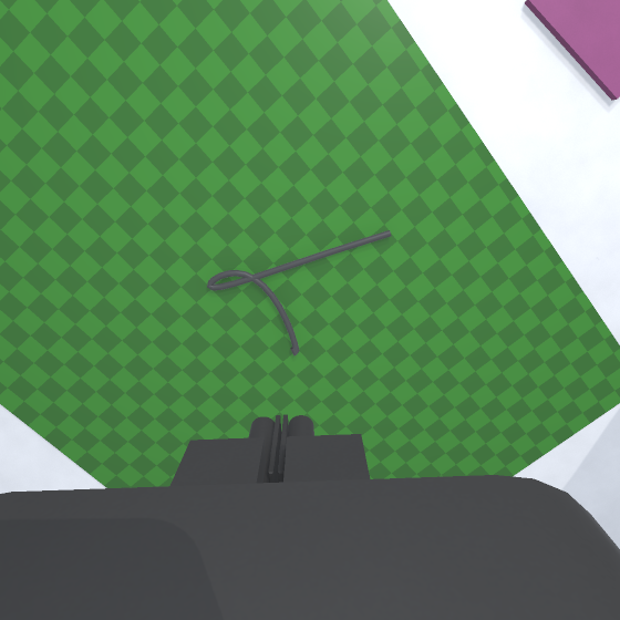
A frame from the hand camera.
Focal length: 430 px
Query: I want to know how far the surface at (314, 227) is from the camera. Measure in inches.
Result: 12.9 in
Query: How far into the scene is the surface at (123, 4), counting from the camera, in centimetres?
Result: 27.9 cm
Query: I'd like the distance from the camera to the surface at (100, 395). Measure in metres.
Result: 0.361 m
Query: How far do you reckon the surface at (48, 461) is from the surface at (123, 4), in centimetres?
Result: 36.4 cm
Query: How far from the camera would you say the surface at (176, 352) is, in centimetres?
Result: 35.3 cm
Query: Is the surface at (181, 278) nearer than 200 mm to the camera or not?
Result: No
